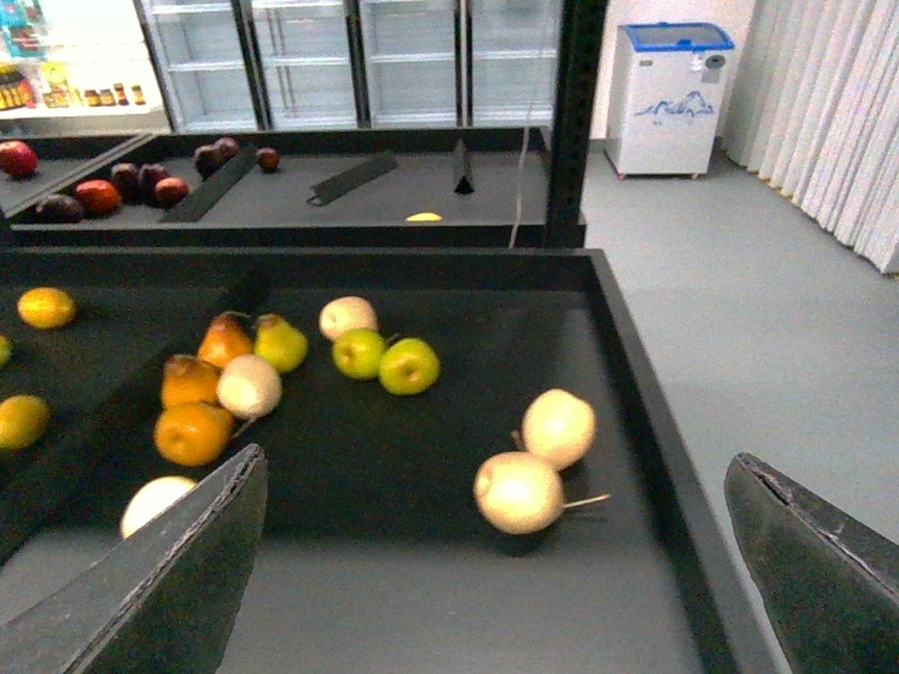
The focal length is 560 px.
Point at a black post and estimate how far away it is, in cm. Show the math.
Location: (585, 38)
Opposite edges: (554, 121), (589, 125)
Span in pixels = sqrt((589 - 554)^2 + (125 - 121)^2) = 35 px
Physical span: about 5.6 cm
Depth = focal length * physical span / span in pixels = 560 * 5.6 / 35 = 89.6 cm
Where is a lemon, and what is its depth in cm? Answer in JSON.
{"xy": [45, 308], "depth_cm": 89.8}
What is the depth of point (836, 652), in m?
0.075
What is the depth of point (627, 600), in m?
0.486
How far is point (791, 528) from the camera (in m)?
0.082
